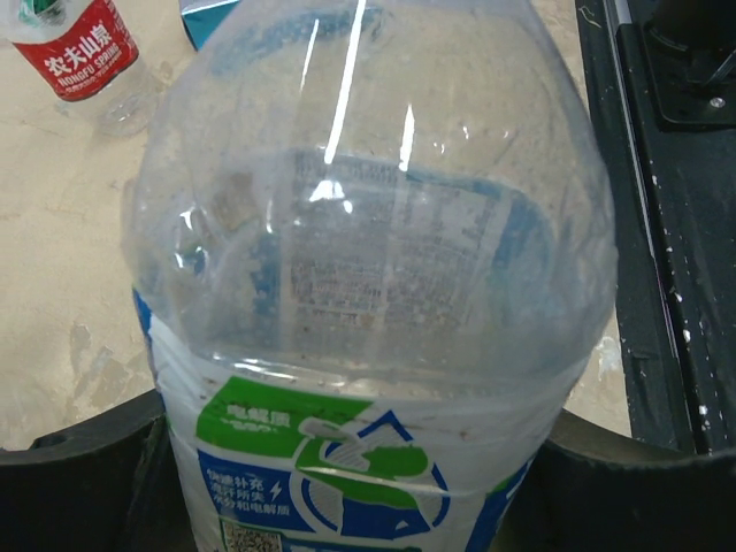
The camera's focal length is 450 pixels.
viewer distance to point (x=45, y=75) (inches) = 12
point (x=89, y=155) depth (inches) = 14
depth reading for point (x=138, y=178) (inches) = 13
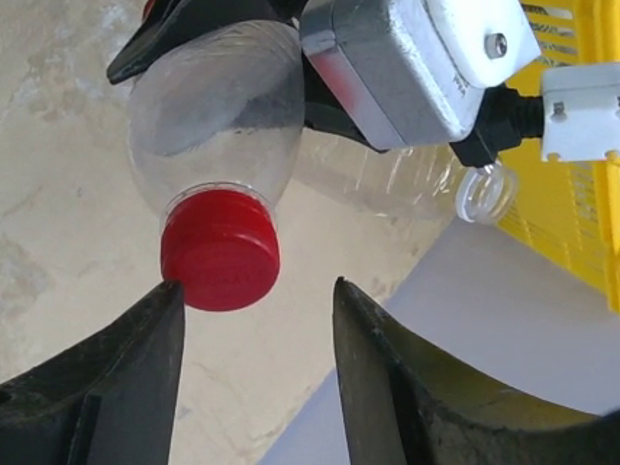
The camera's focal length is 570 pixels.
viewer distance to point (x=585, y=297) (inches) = 27
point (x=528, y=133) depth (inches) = 6
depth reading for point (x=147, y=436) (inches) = 4
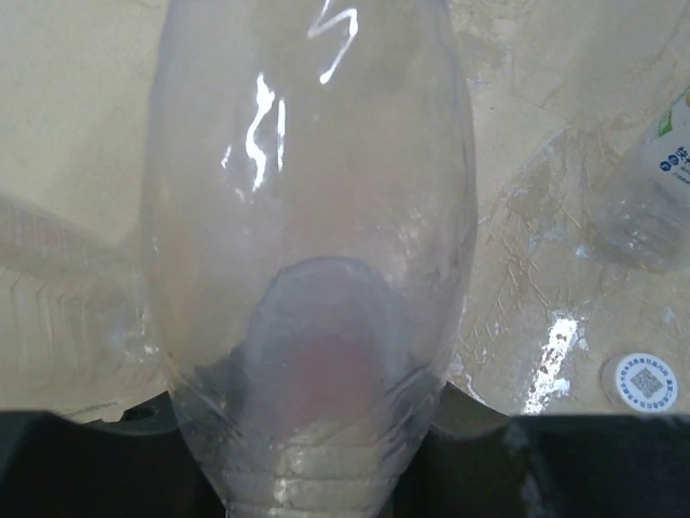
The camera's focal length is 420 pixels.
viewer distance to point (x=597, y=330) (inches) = 9
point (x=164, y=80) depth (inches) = 13
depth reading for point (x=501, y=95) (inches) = 11
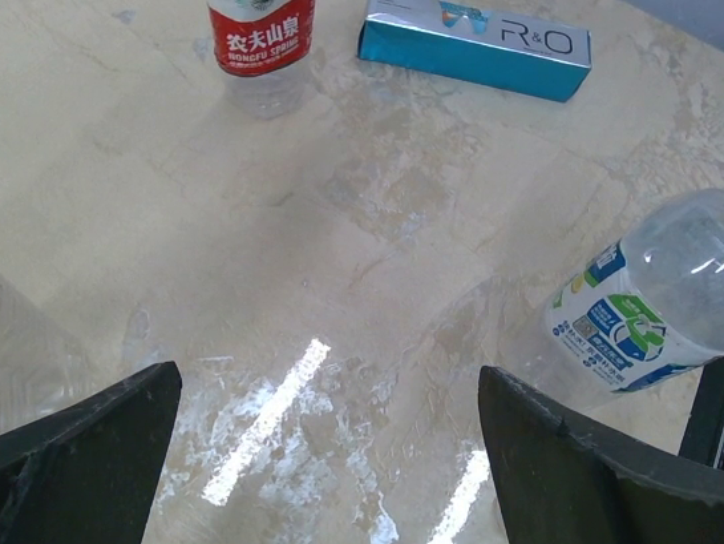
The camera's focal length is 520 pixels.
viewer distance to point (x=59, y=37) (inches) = 16
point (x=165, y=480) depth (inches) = 11
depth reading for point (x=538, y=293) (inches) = 14
